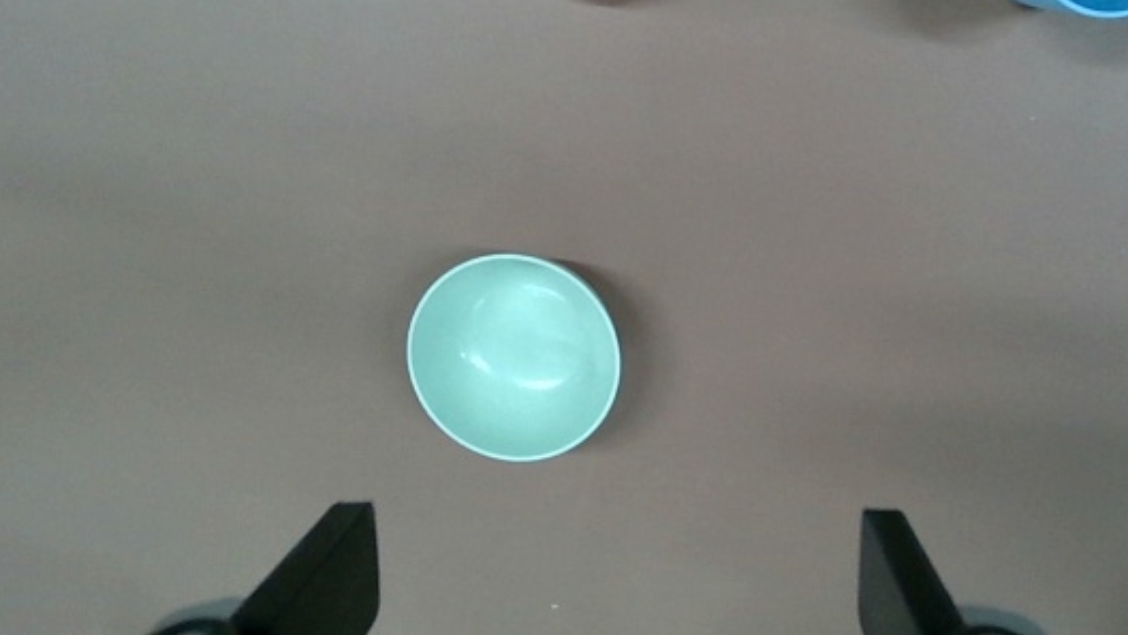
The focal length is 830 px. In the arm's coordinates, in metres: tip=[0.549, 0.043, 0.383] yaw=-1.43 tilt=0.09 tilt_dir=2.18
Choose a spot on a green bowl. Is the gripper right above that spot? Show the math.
Green bowl: at (513, 358)
Spot straight below the gripper: (704, 225)
Gap right in the image: about -0.131 m
Gap up in the image: about -0.091 m
Image right, in the arm's axes = (cos(yaw), sin(yaw)) = (cos(-1.43), sin(-1.43)) = (0.140, -0.990)
Image up, in the arm's axes = (-sin(yaw), cos(yaw)) = (0.990, 0.140)
Move = gap right * image right + gap up * image up = -0.131 * (0.140, -0.990) + (-0.091) * (0.990, 0.140) = (-0.108, 0.117) m
Goal = tip + move = (0.549, 0.043) + (-0.108, 0.117) = (0.441, 0.160) m
Distance to move = sqrt((-0.108)^2 + 0.117^2) = 0.159 m
Lined up (within 0.02 m)? 0.159 >= 0.02, so no
